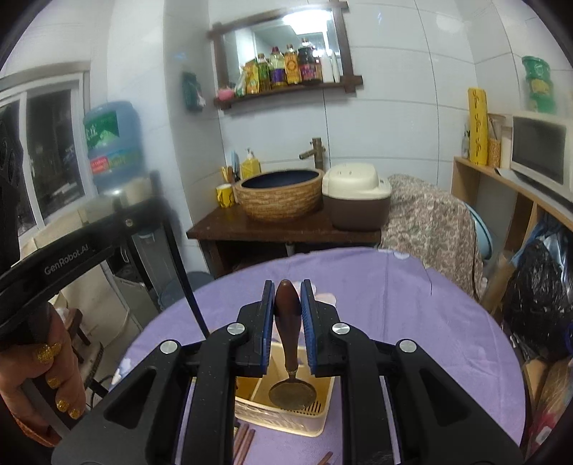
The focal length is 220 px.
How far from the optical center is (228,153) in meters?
1.157

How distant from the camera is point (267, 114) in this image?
3.320ft

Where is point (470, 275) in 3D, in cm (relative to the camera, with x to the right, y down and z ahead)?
(71.0, 17.6, 62.2)

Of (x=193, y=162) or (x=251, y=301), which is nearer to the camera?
(x=251, y=301)

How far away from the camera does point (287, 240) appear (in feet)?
2.513

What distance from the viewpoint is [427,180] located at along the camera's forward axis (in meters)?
0.959

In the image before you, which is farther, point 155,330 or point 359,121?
point 359,121

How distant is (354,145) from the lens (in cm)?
98.6

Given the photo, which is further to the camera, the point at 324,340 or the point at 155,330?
the point at 155,330

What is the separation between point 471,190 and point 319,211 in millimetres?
882

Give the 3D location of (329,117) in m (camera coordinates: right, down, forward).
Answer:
(0.202, -0.548, 0.953)

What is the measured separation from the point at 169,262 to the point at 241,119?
0.829 meters

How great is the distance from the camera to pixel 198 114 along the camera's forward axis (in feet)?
2.968

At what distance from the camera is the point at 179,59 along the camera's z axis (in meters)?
0.685

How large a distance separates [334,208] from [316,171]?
12.76 inches

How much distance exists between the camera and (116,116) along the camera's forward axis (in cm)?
60.3

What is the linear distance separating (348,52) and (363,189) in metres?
0.731
